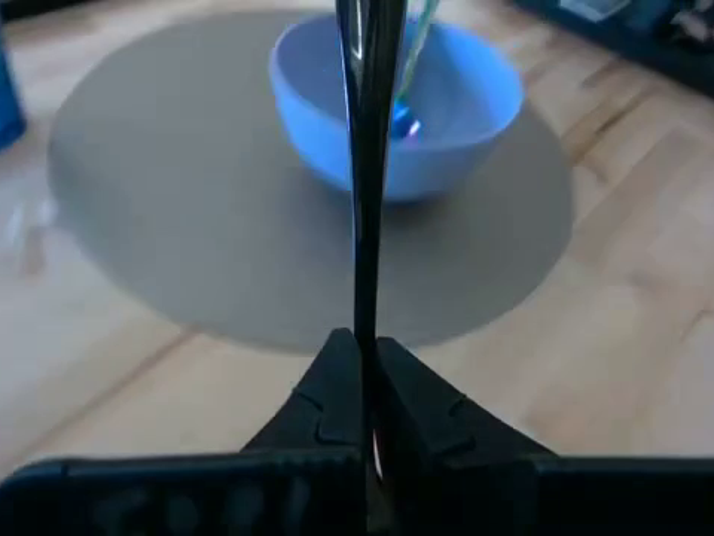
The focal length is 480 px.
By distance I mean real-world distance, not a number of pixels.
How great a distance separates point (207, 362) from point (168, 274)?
60mm

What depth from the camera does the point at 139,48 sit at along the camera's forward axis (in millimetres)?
396

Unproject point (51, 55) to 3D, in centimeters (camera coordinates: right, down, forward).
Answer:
(-24.8, -17.2, 37.3)

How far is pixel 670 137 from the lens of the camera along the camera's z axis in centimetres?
42.6

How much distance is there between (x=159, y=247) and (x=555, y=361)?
231mm

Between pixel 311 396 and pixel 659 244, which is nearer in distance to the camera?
pixel 311 396

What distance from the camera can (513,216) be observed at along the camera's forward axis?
33.5cm

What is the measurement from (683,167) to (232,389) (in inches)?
15.41

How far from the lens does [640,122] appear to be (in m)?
0.435

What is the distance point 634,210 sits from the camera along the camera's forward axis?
0.358 m

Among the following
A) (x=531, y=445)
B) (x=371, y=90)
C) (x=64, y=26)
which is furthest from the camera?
(x=64, y=26)

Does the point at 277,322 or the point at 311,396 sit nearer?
the point at 311,396

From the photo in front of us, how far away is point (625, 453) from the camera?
242 millimetres

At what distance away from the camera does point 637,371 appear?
273mm

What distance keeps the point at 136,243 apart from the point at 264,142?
0.122 m

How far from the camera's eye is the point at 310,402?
7.2 centimetres

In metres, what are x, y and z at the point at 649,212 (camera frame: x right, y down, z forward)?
(0.210, -0.040, 0.360)
